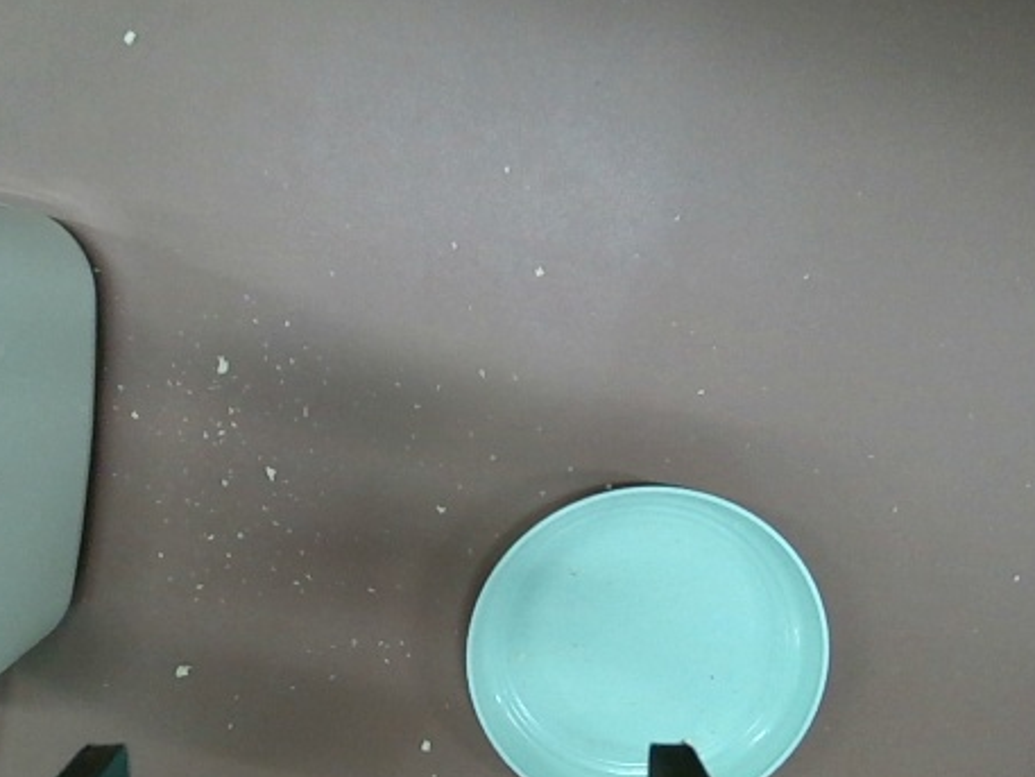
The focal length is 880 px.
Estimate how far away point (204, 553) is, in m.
0.509
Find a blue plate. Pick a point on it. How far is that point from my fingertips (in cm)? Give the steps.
Where the fingertips would meet: pixel (391, 762), depth ≈ 16.4 cm
Blue plate: pixel (648, 615), depth ≈ 50.0 cm
Forward = object depth - fingertip depth = 50.0 - 16.4 = 33.6 cm
Right of the fingertips ≈ 12.6 cm
Down from the fingertips ≈ 4.3 cm
Total distance = √(forward² + right² + down²) = √(33.6² + 12.6² + 4.3²) = 36.1 cm
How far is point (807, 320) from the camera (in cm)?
47.1
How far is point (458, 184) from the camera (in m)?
0.466
